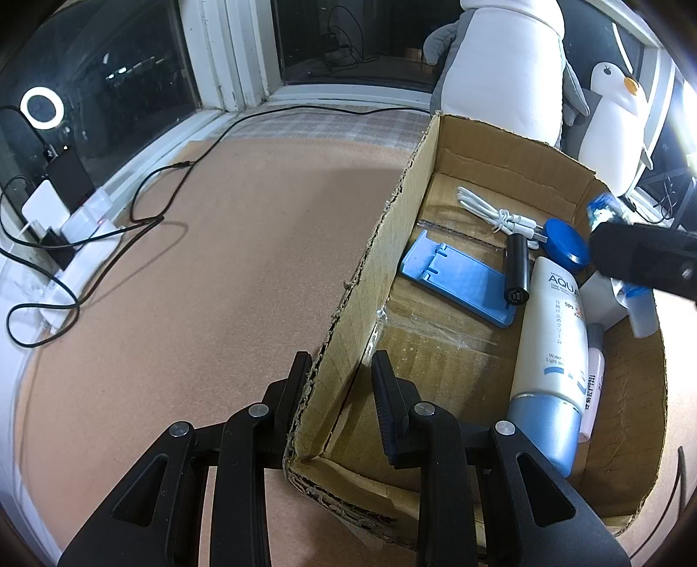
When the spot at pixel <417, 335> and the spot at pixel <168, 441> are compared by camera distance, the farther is the spot at pixel <417, 335>.
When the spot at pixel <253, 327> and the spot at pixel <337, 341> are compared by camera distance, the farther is the spot at pixel <253, 327>.
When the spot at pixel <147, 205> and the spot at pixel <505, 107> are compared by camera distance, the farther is the spot at pixel <147, 205>.
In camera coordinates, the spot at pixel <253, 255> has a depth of 18.0 centimetres.
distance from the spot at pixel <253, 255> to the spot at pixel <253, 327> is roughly 5.6 centimetres
